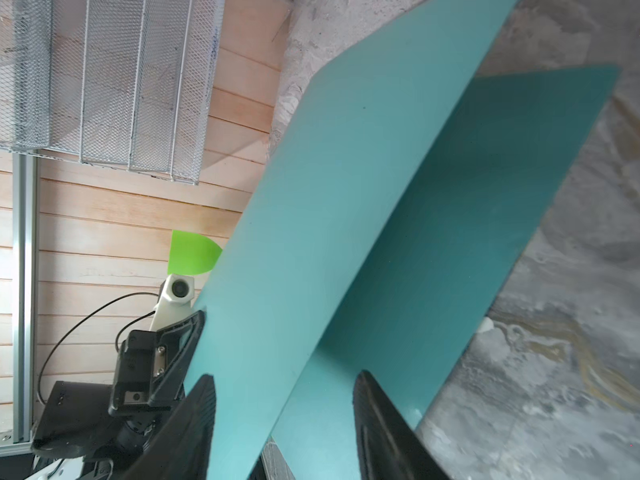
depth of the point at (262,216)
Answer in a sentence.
It's 8.7 inches away.
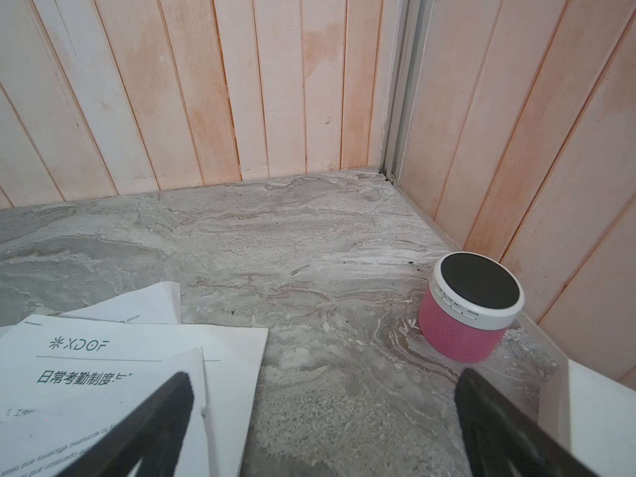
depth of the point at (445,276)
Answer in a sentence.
It's 8.0 inches away.
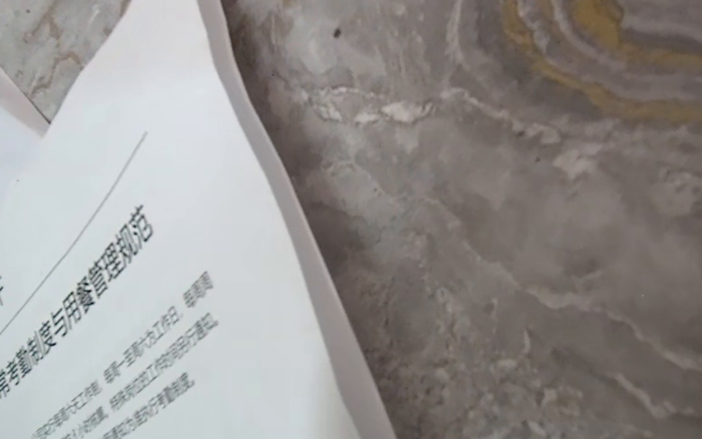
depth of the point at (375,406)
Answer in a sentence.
It's 4.5 inches away.
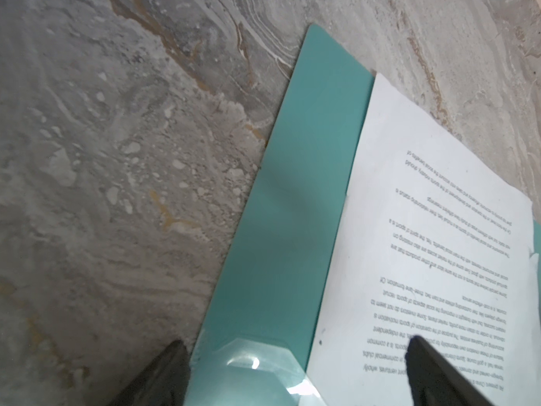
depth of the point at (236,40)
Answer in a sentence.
It's 4.7 inches away.
